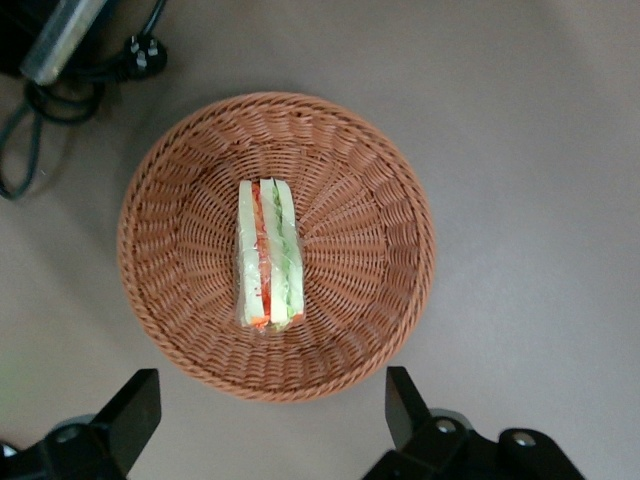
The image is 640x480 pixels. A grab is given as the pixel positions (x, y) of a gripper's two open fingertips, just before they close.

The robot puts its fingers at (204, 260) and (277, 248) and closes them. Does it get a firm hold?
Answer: No

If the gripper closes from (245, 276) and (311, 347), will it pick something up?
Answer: No

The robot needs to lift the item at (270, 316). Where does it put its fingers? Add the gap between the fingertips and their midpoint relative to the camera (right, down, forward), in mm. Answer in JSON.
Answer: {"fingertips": [[238, 303], [312, 287]], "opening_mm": 63, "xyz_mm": [-38, 41, 317]}

